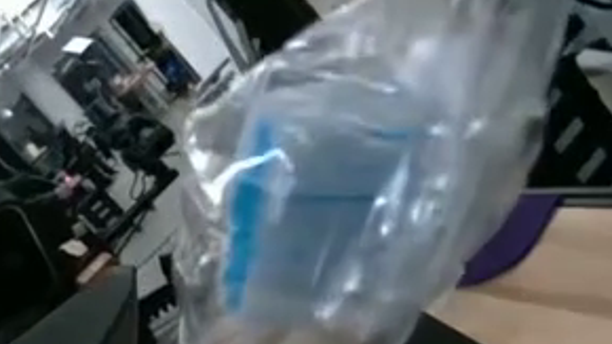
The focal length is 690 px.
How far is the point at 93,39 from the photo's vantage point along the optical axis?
4503 millimetres

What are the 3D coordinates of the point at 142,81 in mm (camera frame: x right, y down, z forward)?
(-1121, -621, 4571)

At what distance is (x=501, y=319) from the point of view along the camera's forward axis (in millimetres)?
515

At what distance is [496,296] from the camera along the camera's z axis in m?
0.539

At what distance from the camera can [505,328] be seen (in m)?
0.505

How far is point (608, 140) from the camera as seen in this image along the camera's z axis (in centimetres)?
80.3

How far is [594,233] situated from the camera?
530 mm

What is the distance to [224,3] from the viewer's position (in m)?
0.636

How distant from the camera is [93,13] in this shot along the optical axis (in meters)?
4.526

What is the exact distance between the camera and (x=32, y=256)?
255 mm

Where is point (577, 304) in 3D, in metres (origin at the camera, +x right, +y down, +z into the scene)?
(0.173, 0.087, 0.479)

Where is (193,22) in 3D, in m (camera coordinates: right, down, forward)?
(-0.750, -0.985, 4.458)

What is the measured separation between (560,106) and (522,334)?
0.365 meters
